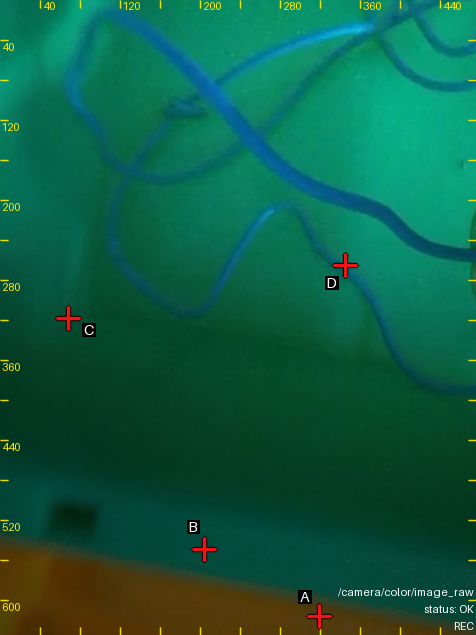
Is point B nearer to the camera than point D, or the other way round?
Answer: point B
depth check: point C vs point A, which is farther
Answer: point C
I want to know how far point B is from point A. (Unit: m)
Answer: 0.017
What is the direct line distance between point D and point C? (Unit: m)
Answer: 0.063
